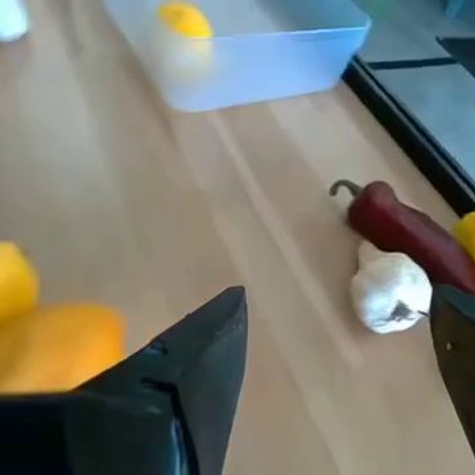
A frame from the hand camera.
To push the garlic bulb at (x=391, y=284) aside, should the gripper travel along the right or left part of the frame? right
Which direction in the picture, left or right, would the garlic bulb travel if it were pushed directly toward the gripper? left
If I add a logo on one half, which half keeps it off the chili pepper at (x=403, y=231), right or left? left
